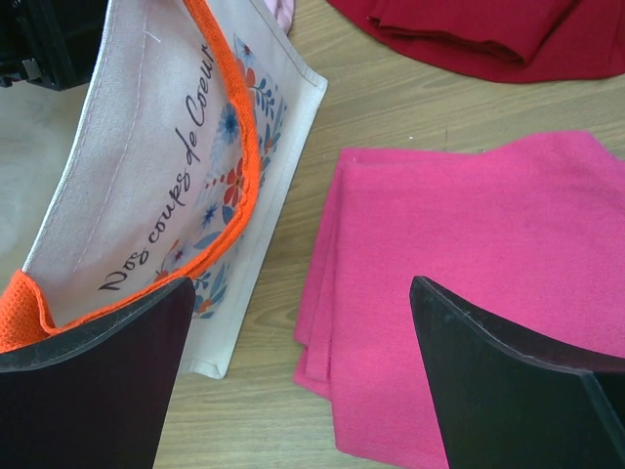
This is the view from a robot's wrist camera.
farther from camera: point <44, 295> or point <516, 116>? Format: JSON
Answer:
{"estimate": "point <516, 116>"}
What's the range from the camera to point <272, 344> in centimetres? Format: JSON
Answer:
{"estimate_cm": 38.2}
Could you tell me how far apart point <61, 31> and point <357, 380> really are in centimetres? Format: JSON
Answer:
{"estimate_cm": 30.1}
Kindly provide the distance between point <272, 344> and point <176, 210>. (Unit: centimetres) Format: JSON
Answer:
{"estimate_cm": 19.0}
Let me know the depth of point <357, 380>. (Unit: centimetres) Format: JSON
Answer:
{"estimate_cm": 31.2}
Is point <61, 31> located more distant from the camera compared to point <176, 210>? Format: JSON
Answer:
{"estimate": false}
